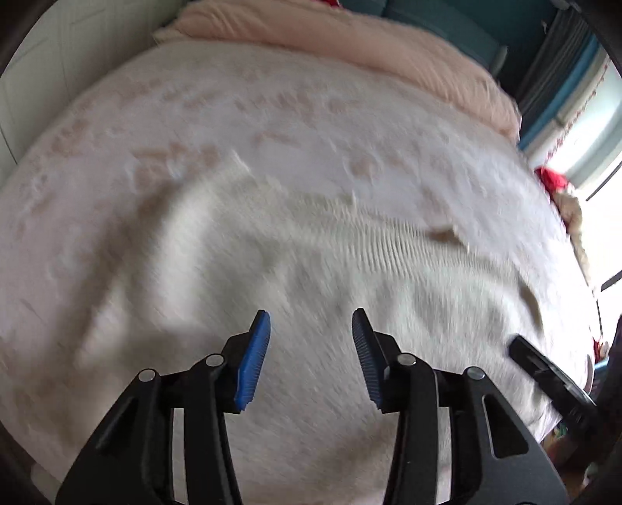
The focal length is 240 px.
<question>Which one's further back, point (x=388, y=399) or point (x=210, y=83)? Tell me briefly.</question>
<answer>Between point (x=388, y=399) and point (x=210, y=83), the more distant from the lens is point (x=210, y=83).</answer>
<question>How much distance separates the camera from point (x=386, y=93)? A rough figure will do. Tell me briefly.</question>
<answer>Measured from the camera, point (x=386, y=93) is 51 centimeters away.</answer>
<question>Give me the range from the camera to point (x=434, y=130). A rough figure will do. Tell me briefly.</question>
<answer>The distance between the lens and point (x=434, y=130) is 47 centimeters.</answer>
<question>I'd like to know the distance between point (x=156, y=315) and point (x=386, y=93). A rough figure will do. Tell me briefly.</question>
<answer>As the crow flies, point (x=156, y=315) to point (x=386, y=93) is 67 centimeters.</answer>
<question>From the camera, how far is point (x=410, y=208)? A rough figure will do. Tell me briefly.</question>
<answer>In camera coordinates, point (x=410, y=208) has a depth of 28 centimeters.</answer>
